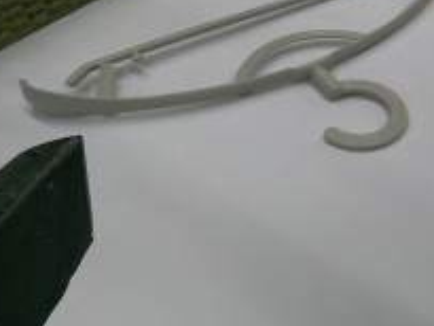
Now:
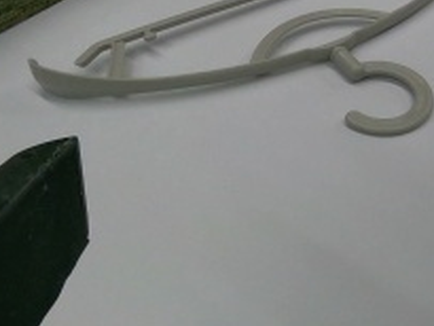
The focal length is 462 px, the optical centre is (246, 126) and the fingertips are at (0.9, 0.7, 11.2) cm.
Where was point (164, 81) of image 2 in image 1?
[151, 100]
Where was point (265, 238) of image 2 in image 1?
[250, 249]
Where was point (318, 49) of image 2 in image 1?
[299, 68]
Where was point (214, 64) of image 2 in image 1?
[199, 83]
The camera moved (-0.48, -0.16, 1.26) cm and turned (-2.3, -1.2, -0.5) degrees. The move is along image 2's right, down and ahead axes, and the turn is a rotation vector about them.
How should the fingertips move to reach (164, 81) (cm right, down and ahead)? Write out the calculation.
Match in image 1: (151, 100)
Lens distortion: small
Corrected for the turn = (151, 100) rotated by (2.3, 1.2, 0.5) degrees = (161, 81)
Shift in x = 161 − 164 = -3 px, too small to triangulate
Depth ≈ 32.4 cm
Right of the camera = (x − centre x) × depth ÷ focal length = (164 − 246) × 32.4 ÷ 462 = -5.8 cm
Down from the camera = (y − centre y) × depth ÷ focal length = (81 − 126) × 32.4 ÷ 462 = -3.2 cm
From the fingertips = (right, down, depth) − fingertips = (-5.8, -3.2, 32.4) − (0.9, 0.7, 11.2) = (-6.7, -3.9, 21.2) cm
Is that point where the fingertips would close? no
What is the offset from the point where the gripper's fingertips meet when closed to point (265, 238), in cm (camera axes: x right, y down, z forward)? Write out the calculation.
Match in image 1: (250, 249)
Lens distortion: small
Corrected for the turn = (250, 249) rotated by (2.3, 1.2, 0.5) degrees = (259, 229)
Shift in y = 229 − 238 = -9 px, too small to triangulate
Depth ≈ 23.7 cm
Right of the camera = (x − centre x) × depth ÷ focal length = (265 − 246) × 23.7 ÷ 462 = 1.0 cm
Down from the camera = (y − centre y) × depth ÷ focal length = (238 − 126) × 23.7 ÷ 462 = 5.7 cm
From the fingertips = (right, down, depth) − fingertips = (1.0, 5.7, 23.7) − (0.9, 0.7, 11.2) = (0.1, 5.0, 12.5) cm
Is that point where the fingertips would close? no
